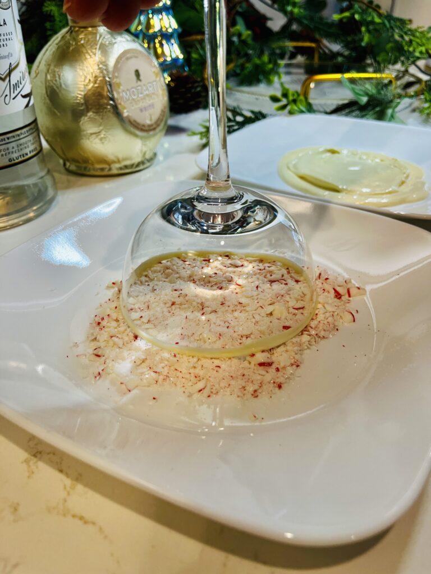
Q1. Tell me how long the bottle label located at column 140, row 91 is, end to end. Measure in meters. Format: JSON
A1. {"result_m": 0.072}

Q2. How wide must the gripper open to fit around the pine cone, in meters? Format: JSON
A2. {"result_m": 0.046}

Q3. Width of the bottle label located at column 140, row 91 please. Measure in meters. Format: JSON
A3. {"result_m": 0.045}

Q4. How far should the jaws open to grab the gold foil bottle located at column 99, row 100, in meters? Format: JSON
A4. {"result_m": 0.110}

